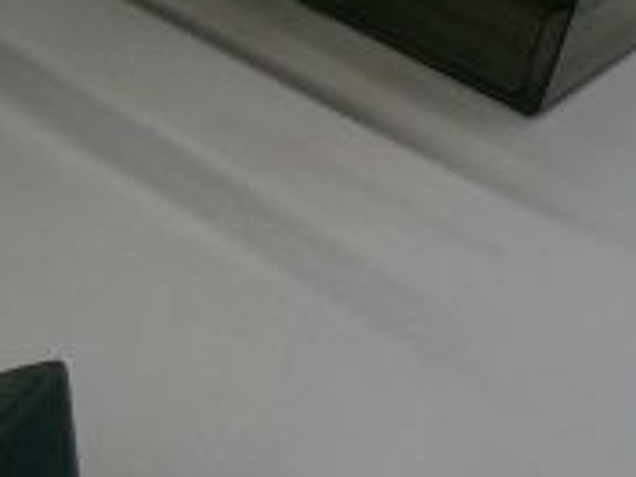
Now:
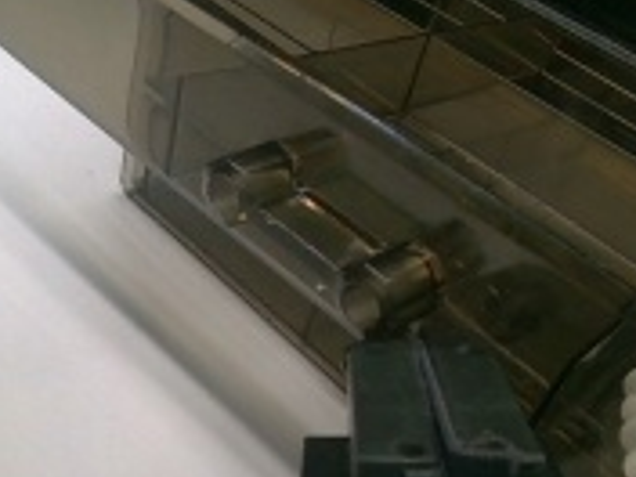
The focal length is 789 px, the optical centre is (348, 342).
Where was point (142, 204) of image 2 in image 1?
out of view
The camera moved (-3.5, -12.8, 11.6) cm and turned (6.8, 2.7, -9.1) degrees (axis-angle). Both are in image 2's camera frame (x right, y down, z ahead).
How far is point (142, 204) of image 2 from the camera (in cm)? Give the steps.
Same point in image 1: out of view, so can't triangulate
Depth by eye ≈ 23.8 cm
